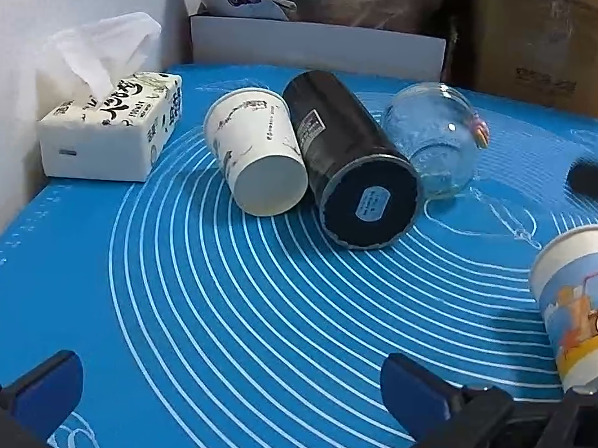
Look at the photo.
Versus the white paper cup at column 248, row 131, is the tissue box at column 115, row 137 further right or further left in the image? left
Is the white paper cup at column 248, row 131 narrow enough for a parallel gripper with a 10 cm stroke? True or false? True.
